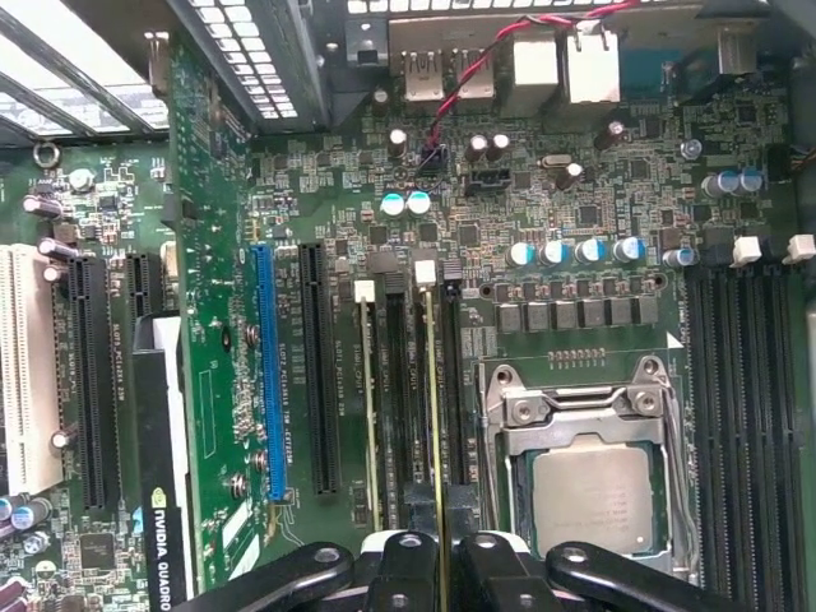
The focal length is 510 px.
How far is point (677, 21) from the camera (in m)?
0.16
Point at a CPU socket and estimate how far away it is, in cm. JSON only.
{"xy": [593, 491], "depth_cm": 18.3}
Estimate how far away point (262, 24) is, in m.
0.12
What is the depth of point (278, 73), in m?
0.14
